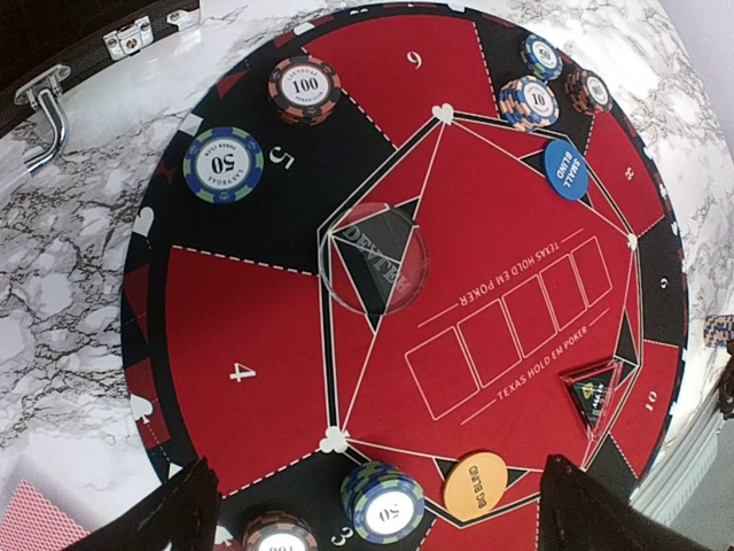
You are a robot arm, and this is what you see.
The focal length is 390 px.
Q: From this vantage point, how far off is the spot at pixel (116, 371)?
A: ~16.6 cm
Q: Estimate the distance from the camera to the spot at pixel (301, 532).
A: ~17.5 cm
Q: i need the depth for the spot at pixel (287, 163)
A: ~19.9 cm
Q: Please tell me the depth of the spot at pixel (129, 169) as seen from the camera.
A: ~17.3 cm
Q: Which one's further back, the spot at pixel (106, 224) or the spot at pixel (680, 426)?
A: the spot at pixel (680, 426)
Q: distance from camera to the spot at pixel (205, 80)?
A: ~18.8 cm
